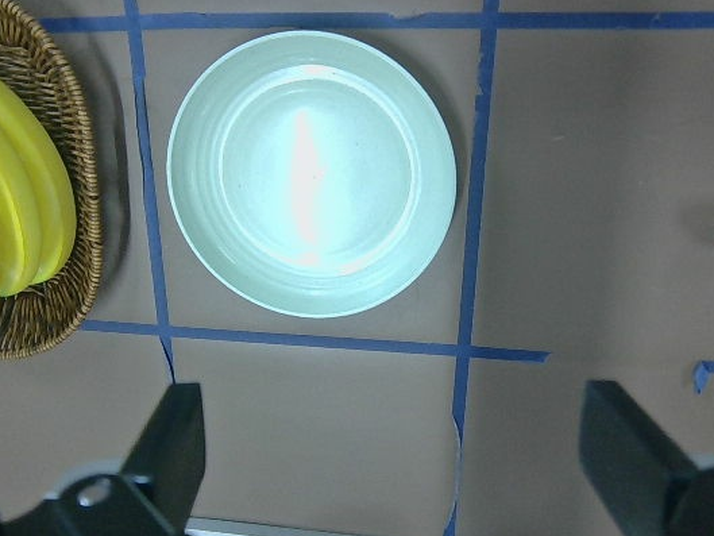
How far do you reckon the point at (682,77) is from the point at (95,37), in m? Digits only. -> 0.387
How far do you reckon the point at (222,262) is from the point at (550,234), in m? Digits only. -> 0.232
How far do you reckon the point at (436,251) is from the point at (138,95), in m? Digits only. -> 0.236
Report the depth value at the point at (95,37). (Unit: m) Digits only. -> 0.427
